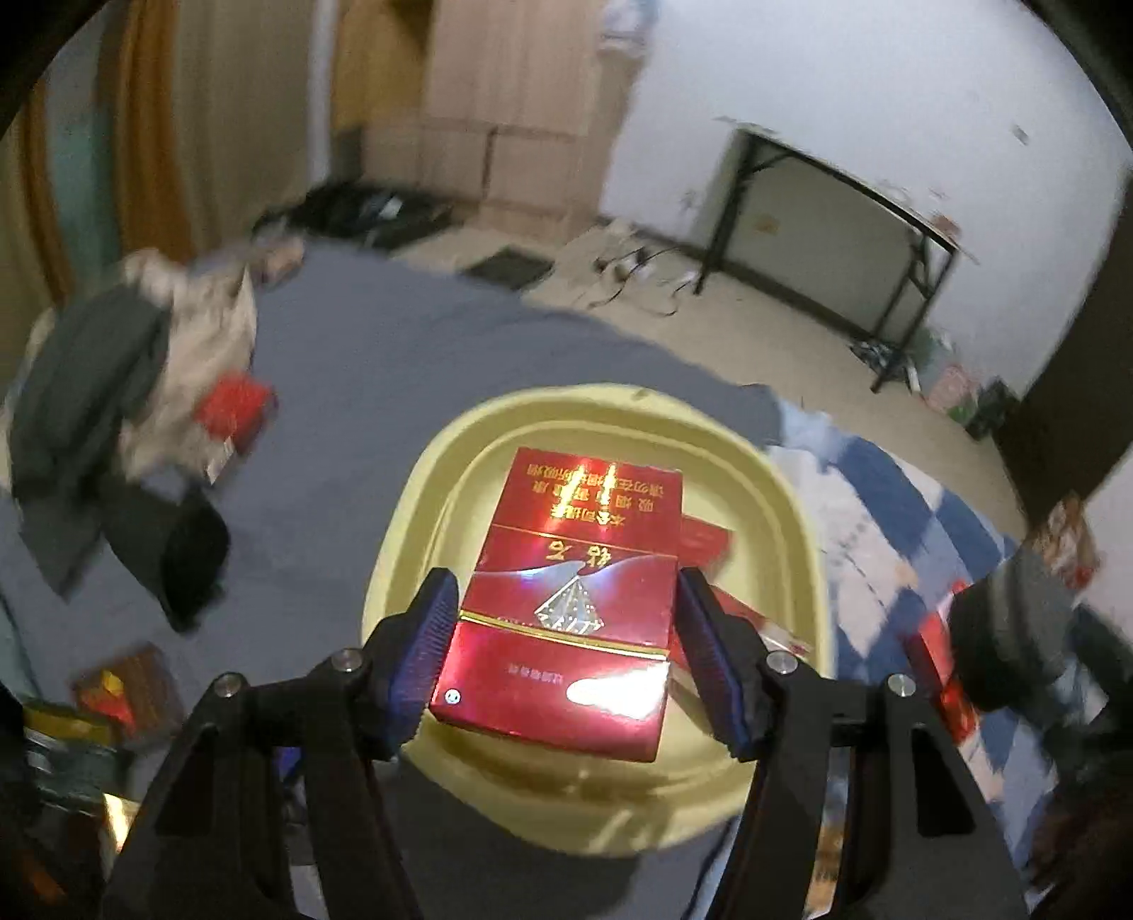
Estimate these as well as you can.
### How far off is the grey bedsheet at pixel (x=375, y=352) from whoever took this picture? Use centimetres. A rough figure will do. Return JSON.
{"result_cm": 33}

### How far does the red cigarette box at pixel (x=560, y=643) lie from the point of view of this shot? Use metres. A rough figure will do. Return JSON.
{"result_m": 0.10}

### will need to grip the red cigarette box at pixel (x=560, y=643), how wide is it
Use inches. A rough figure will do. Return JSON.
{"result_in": 2}

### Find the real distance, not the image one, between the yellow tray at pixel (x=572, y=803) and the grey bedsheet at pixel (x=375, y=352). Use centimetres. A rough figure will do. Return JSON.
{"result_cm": 34}

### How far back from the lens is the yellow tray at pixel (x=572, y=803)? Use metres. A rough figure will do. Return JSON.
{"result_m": 0.15}

